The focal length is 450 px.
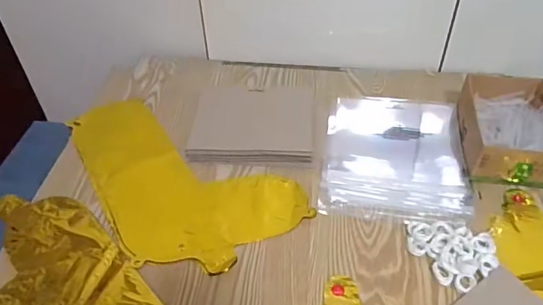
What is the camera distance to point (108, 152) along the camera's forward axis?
71.5cm

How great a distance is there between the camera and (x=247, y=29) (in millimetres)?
863

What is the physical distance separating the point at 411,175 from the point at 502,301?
205 mm

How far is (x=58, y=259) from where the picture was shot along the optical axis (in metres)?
0.57

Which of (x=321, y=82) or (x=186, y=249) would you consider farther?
(x=321, y=82)

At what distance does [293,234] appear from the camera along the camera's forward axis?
595mm

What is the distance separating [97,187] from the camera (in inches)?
25.78

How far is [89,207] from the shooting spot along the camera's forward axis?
25.02 inches

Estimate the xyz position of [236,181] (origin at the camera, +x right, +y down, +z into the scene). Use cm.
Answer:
(-5.2, 4.3, 66.6)

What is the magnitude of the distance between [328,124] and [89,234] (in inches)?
15.60

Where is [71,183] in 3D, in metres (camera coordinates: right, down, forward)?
(-0.297, 0.046, 0.670)

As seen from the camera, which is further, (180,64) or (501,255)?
(180,64)

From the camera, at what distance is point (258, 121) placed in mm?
752

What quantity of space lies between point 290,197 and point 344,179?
8.7cm

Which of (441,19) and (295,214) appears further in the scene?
(441,19)

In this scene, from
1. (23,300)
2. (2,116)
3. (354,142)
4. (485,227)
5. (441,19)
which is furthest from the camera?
(2,116)

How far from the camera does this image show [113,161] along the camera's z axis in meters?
0.70

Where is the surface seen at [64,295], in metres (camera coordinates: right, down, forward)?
(-0.245, 0.170, 0.533)

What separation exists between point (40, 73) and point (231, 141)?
2.027 feet

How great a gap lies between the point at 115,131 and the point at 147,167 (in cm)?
11.2

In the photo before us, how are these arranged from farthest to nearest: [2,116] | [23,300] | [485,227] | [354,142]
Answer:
[2,116], [354,142], [485,227], [23,300]

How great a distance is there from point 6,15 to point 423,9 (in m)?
0.88

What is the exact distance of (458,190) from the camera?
2.124ft
